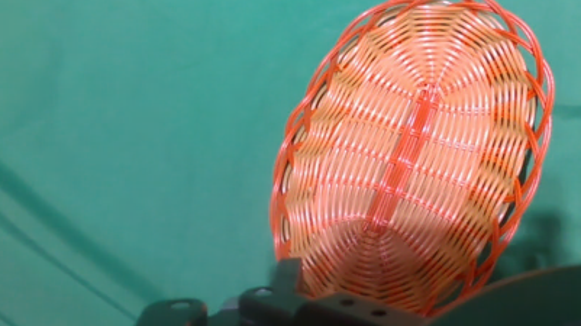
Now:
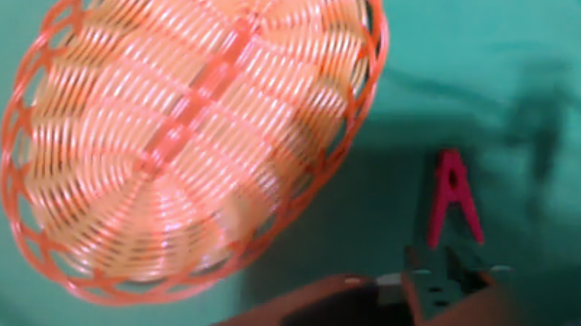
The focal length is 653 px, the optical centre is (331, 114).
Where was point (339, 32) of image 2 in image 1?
[504, 83]
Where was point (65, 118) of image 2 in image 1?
[305, 201]
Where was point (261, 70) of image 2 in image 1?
[445, 129]
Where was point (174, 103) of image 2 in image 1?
[382, 172]
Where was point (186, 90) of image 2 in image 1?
[389, 160]
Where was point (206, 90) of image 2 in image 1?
[404, 156]
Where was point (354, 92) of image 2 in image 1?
[530, 127]
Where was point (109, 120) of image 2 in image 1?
[336, 195]
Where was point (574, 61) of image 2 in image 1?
out of view
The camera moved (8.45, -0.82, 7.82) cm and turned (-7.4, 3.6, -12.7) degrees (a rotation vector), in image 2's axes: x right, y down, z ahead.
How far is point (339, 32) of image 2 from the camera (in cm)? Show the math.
Same point in image 1: (504, 83)
Lens distortion: small
With the camera's turn undone = (504, 83) rotated by (7.4, -3.6, 12.7) degrees = (474, 34)
Parallax in x = 474 - 339 = 135 px
Pixels from centre = 474 - 331 = 143 px
Depth = (focal length * move right - pixels from centre * move ahead) / parallax = (653 * 8.45 - 143 * 7.82) / 135 = (5517.85 - 1118.26) / 135 = 4399.59 / 135 = 32.6 cm
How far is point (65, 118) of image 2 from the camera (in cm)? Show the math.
Same point in image 1: (305, 201)
Lens distortion: small
With the camera's turn undone = (305, 201) rotated by (7.4, -3.6, 12.7) degrees = (255, 105)
Parallax in x = 255 - 65 = 190 px
Pixels from centre = 255 - 331 = -76 px
Depth = (focal length * move right - pixels from centre * move ahead) / parallax = (653 * 8.45 - (-76) * 7.82) / 190 = (5517.85 - (-594.32)) / 190 = 6112.17 / 190 = 32.2 cm
